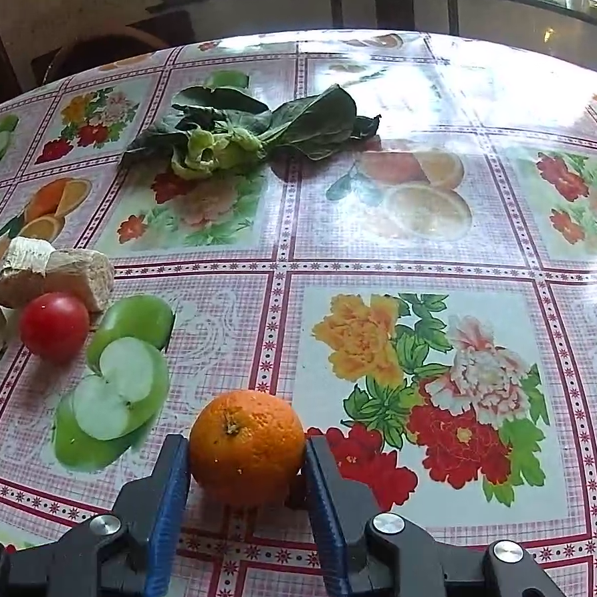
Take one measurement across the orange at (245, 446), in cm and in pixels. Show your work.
Real span ≈ 3.4 cm
Opposite edges: (227, 503), (264, 393)
Span in pixels = √((264 − 227)² + (503 − 393)²) = 116 px
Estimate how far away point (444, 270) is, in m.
0.17
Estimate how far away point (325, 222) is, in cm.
19.7
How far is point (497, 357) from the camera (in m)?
0.14
